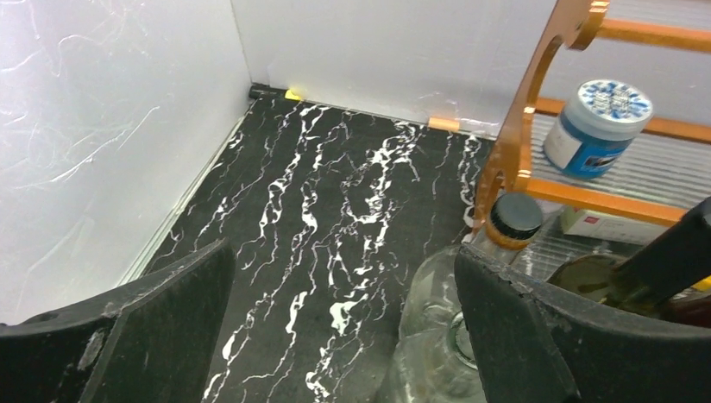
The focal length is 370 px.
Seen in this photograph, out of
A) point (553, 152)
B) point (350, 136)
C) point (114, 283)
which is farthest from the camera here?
point (350, 136)

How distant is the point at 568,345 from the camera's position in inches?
2.91

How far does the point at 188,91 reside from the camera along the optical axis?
20.89 inches

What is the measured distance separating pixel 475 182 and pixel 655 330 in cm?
50.8

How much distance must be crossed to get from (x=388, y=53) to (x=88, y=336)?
1.897ft

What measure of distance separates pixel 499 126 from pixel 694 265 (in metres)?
0.462

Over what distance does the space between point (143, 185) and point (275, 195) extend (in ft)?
0.570

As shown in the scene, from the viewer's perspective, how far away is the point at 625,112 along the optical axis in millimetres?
314

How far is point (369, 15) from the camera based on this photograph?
540 millimetres

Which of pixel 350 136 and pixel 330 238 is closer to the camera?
pixel 330 238

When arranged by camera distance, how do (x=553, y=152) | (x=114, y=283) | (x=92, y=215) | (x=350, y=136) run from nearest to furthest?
1. (x=553, y=152)
2. (x=92, y=215)
3. (x=114, y=283)
4. (x=350, y=136)

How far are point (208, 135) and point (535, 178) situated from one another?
1.582 ft

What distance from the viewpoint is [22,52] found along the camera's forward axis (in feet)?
1.016

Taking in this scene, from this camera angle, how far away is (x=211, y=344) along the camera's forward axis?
125mm

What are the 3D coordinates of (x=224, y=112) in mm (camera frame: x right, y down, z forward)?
(-221, -150, 627)

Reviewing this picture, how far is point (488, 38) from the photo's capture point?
521 mm

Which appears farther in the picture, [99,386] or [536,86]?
[536,86]

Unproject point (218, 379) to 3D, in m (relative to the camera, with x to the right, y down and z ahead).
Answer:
(-0.146, 0.189, 0.389)

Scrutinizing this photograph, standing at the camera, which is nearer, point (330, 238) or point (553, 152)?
point (553, 152)

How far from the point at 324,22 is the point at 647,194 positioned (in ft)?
1.538

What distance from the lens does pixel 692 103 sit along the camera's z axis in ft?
1.680

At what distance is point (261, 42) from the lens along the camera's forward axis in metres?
0.622

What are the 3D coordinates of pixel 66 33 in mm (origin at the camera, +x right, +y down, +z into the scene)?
(-270, -158, 341)
